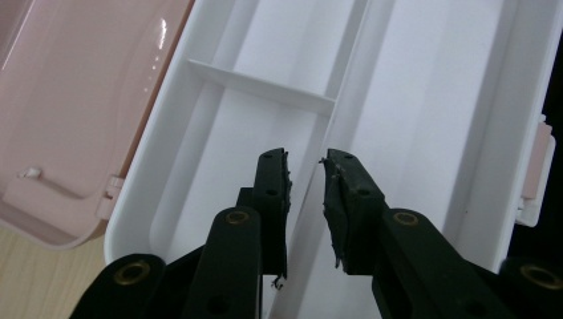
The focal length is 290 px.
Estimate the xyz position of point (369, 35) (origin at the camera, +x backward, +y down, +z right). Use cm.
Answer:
(-17.3, -7.5, 5.3)

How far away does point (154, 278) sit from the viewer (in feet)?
0.181

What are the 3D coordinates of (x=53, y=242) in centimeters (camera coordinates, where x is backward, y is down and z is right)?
(-14.4, 4.2, -11.5)

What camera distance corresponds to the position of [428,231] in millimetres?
67

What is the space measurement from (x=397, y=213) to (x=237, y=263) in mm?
43

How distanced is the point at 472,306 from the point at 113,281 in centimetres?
6.5

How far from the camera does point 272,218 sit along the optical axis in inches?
3.12

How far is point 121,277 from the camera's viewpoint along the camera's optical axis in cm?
5.6

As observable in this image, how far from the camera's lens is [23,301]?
26.0cm

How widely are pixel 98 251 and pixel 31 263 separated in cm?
6.6

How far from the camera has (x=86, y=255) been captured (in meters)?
0.261

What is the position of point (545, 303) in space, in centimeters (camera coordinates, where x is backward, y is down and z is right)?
(-5.1, 2.6, 4.7)

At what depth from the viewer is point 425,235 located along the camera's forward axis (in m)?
0.066

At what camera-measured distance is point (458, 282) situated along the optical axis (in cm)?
5.2

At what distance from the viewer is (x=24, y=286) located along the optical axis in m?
0.262
